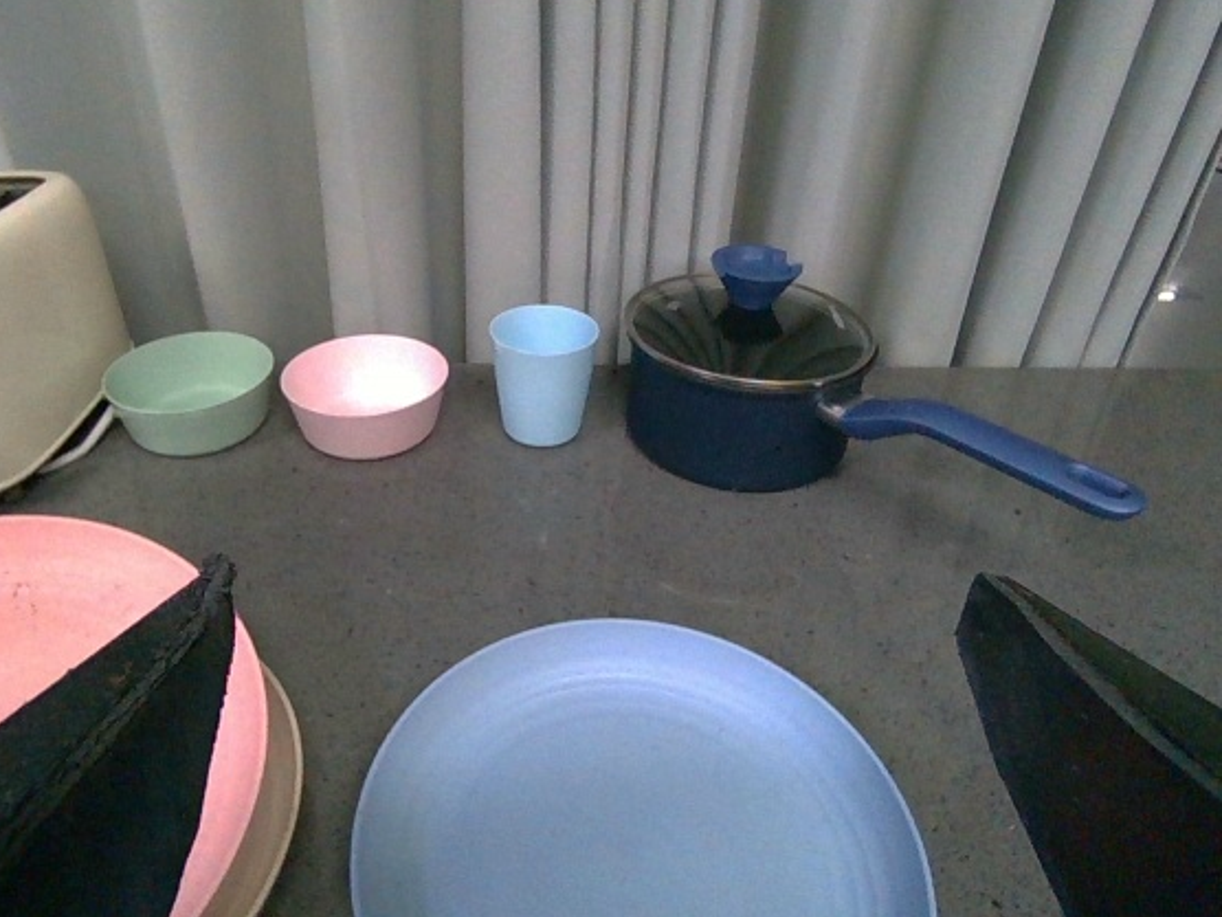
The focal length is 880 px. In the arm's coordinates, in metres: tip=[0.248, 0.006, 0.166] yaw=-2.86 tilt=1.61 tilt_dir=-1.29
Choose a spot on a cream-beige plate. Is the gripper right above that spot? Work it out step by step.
Cream-beige plate: pixel (273, 790)
Going straight down, the gripper lands: below the image
Error right in the image ≈ -0.114 m
Error up in the image ≈ 0.159 m
Image right, in the arm's axes = (cos(yaw), sin(yaw)) = (cos(-2.86), sin(-2.86)) = (-0.961, -0.278)
Image up, in the arm's axes = (-sin(yaw), cos(yaw)) = (0.278, -0.961)
Move = error right · image right + error up · image up = -0.114 · (-0.961, -0.278) + 0.159 · (0.278, -0.961) = (0.154, -0.121) m
New position = tip + move = (0.248, 0.006) + (0.154, -0.121) = (0.402, -0.115) m
Distance to move = √(0.154² + (-0.121)²) = 0.196 m
Lined up (within 0.02 m)? 0.196 ≥ 0.02, so no
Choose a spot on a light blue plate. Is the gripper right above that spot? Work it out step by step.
Light blue plate: pixel (640, 790)
Going straight down, the gripper lands: below the image
Error right in the image ≈ 0.037 m
Error up in the image ≈ 0.178 m
Image right, in the arm's axes = (cos(yaw), sin(yaw)) = (cos(-2.86), sin(-2.86)) = (-0.961, -0.278)
Image up, in the arm's axes = (-sin(yaw), cos(yaw)) = (0.278, -0.961)
Move = error right · image right + error up · image up = 0.037 · (-0.961, -0.278) + 0.178 · (0.278, -0.961) = (0.014, -0.181) m
New position = tip + move = (0.248, 0.006) + (0.014, -0.181) = (0.262, -0.175) m
Distance to move = √(0.014² + (-0.181)²) = 0.182 m
Lined up (within 0.02 m)? 0.182 ≥ 0.02, so no
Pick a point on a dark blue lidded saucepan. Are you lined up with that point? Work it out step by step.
Dark blue lidded saucepan: pixel (750, 381)
Going straight down, the gripper lands: below the image
Error right in the image ≈ 0.125 m
Error up in the image ≈ 0.395 m
Image right, in the arm's axes = (cos(yaw), sin(yaw)) = (cos(-2.86), sin(-2.86)) = (-0.961, -0.278)
Image up, in the arm's axes = (-sin(yaw), cos(yaw)) = (0.278, -0.961)
Move = error right · image right + error up · image up = 0.125 · (-0.961, -0.278) + 0.395 · (0.278, -0.961) = (-0.010, -0.414) m
New position = tip + move = (0.248, 0.006) + (-0.010, -0.414) = (0.238, -0.408) m
Distance to move = √((-0.010)² + (-0.414)²) = 0.414 m
Lined up (within 0.02 m)? 0.414 ≥ 0.02, so no
